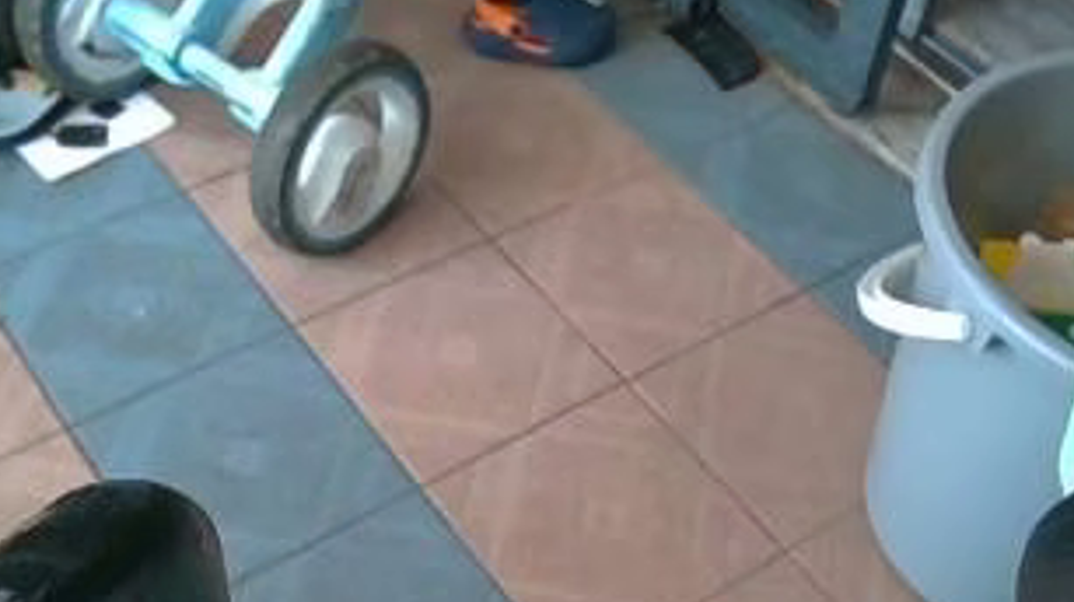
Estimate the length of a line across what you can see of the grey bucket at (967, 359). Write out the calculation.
Real span ~ 35.3 cm
Edges: (906, 574), (1054, 56)
Span in pixels = sqrt((1054 - 906)**2 + (574 - 56)**2) = 539 px
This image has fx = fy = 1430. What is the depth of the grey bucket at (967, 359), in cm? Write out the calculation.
Distance = focal length * real span / span in pixels = 1430 * 35.3 / 539 = 93.7 cm
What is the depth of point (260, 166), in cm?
107.5
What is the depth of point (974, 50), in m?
1.354
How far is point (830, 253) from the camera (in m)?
1.193
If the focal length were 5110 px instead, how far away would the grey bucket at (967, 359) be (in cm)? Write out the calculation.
Distance = focal length * real span / span in pixels = 5110 * 35.3 / 539 = 334.7 cm
